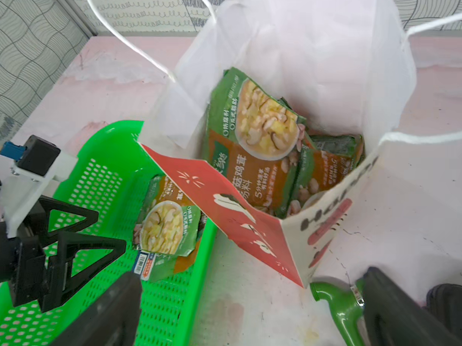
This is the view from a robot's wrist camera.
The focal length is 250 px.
Left or right: which direction should I push the green basket located at column 105, row 185 to widen its gap from the photo's centre line?
left
To fix the centring error on the green basket located at column 105, row 185, should the camera be rotated right or left?
left
Gust hitting the bag located at column 315, row 37 on its centre-facing side: would it move left or right in the photo?
right
